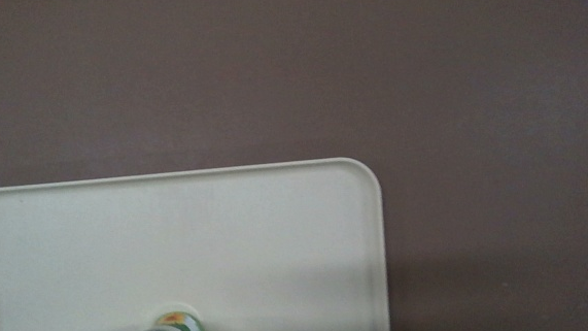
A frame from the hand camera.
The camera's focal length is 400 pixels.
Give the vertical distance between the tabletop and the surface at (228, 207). 0.0 inches
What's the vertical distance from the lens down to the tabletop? 14.3 inches
